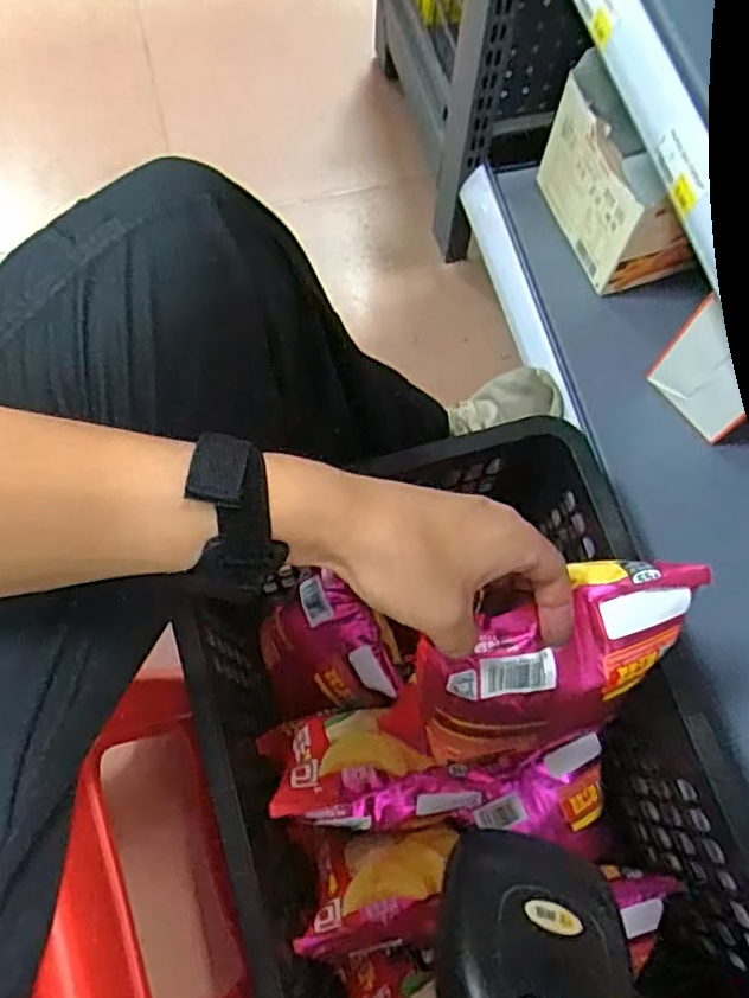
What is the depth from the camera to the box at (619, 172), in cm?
72.4
